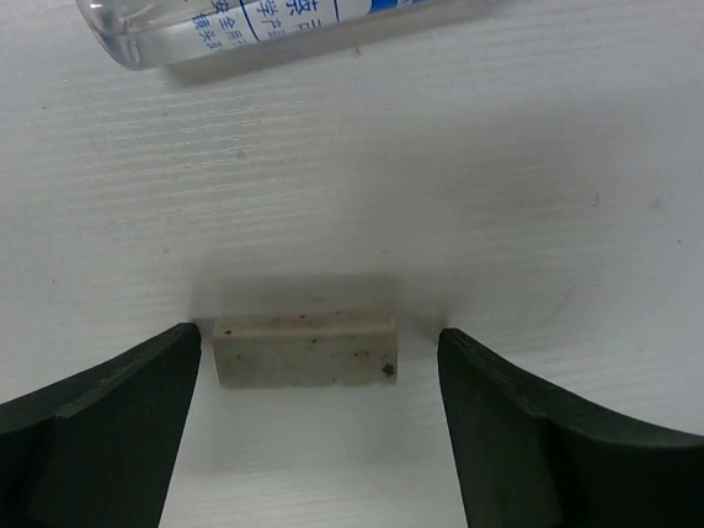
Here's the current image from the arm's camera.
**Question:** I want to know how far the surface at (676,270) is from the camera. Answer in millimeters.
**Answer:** around 145 mm

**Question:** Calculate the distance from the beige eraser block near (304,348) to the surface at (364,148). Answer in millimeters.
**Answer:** around 59 mm

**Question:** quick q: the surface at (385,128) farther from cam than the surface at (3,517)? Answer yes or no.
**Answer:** yes

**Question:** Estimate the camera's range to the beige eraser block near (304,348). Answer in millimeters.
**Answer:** around 140 mm

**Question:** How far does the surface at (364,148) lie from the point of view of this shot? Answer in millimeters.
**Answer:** around 128 mm

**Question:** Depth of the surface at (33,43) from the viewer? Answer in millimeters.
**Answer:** around 116 mm

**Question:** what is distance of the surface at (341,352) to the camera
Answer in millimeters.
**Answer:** around 141 mm

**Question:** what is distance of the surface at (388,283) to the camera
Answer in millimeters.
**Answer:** around 143 mm

